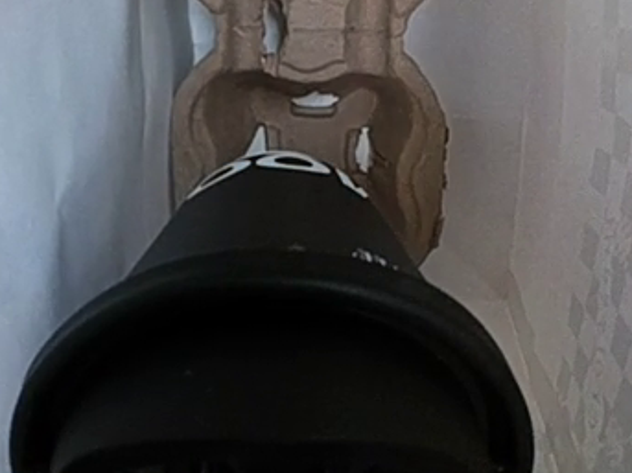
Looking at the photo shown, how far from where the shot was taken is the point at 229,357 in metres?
0.08

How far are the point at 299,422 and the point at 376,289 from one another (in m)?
0.02

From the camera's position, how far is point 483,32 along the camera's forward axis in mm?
261

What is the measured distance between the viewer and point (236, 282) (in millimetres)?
79

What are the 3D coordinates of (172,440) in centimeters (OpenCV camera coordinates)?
(-1.6, 2.3, 6.6)

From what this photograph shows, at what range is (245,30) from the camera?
224mm

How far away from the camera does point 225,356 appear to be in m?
0.08

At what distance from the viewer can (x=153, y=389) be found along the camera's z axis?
0.07m

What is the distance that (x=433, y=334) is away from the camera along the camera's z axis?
83 millimetres

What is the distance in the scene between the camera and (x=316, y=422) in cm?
6.8

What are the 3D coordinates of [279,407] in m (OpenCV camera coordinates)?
(-0.004, 0.019, 0.069)

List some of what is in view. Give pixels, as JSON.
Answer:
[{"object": "black lidded takeout coffee cup", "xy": [277, 265]}]

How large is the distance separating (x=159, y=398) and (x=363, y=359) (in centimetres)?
2.6

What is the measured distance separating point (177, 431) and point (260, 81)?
0.19m
